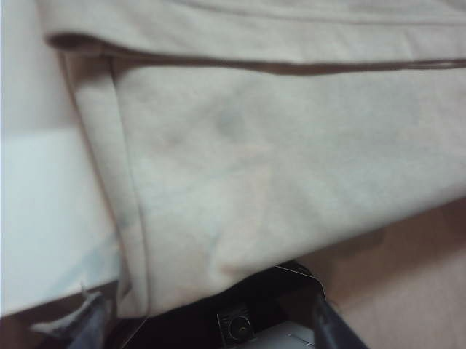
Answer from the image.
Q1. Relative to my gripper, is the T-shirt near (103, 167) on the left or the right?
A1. left

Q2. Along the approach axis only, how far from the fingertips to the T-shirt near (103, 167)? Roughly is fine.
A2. 4 centimetres

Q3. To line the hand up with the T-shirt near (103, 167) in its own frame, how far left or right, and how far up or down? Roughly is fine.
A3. left: 4 centimetres, up: 2 centimetres

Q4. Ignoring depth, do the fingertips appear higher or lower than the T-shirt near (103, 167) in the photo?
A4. lower

